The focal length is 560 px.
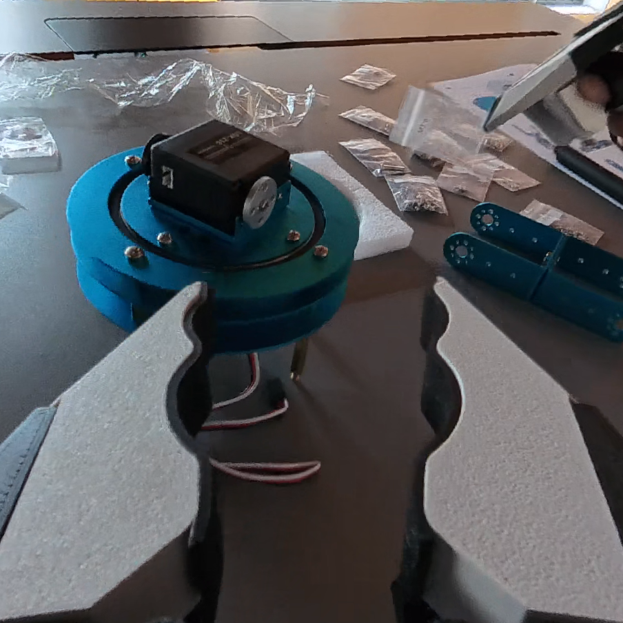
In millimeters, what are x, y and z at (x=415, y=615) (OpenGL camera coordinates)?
(37, -109, -192)

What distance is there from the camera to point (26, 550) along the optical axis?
0.07 meters

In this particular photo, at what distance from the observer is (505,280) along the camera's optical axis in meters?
0.36

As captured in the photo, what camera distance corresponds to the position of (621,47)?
377mm

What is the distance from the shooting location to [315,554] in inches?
8.14

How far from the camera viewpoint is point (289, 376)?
0.896 ft

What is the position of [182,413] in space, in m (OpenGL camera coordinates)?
(-0.023, -0.018, -0.098)

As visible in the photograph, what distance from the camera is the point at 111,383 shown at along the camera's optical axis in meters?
0.10

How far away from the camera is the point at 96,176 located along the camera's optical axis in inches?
9.48

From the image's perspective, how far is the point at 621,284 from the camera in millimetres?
370

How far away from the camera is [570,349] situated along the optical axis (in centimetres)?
32.3
